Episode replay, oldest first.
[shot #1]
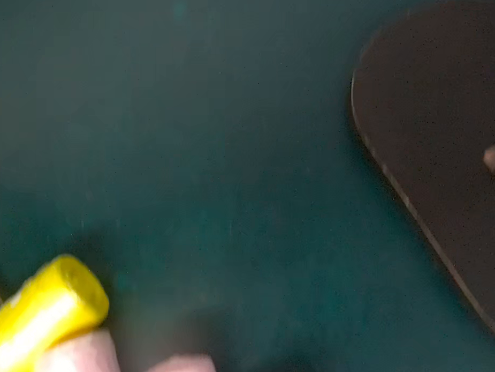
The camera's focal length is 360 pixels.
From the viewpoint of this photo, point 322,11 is 30.6 cm away.
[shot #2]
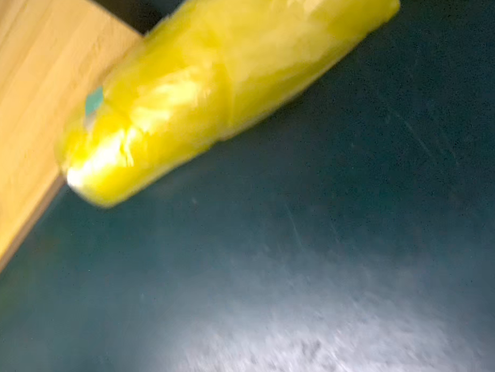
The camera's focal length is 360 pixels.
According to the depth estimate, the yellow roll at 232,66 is 13.5 cm from the camera.
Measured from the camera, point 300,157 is 17.5 cm away.
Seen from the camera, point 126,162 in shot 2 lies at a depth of 14.4 cm.
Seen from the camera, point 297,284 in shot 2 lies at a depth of 17.8 cm.
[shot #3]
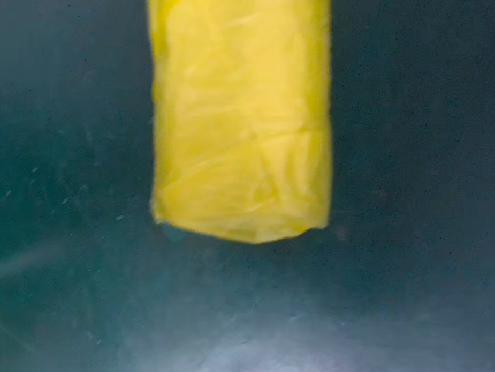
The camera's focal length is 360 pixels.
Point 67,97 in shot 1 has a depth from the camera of 30.3 cm.
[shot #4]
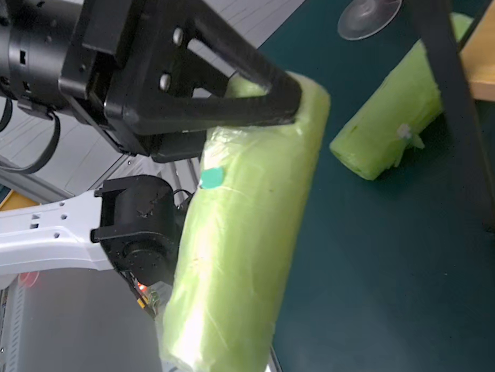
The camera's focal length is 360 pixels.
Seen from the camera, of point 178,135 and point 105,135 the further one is point 178,135.
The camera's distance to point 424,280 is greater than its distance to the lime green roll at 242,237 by 15.4 cm.
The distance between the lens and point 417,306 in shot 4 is 30.6 cm.
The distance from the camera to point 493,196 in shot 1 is 24.3 cm.
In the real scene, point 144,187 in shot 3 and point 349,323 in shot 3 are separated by 9.7 cm, point to point.
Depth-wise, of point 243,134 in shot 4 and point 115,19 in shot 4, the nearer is point 115,19 in shot 4.
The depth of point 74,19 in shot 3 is 15.4 cm.
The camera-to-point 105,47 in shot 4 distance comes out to 14.2 cm.
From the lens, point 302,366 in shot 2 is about 18.0 cm away.
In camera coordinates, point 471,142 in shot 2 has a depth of 16.4 cm.
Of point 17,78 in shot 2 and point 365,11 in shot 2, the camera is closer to point 365,11 in shot 2.
